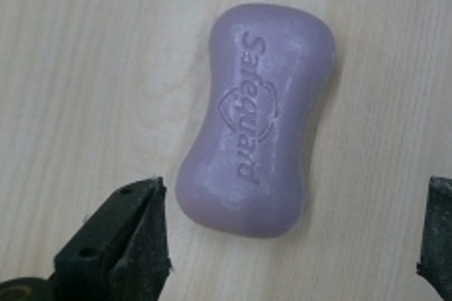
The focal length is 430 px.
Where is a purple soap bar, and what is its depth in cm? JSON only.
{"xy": [238, 189], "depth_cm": 15.5}
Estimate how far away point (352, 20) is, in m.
0.189
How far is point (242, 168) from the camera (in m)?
0.155
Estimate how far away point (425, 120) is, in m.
0.183
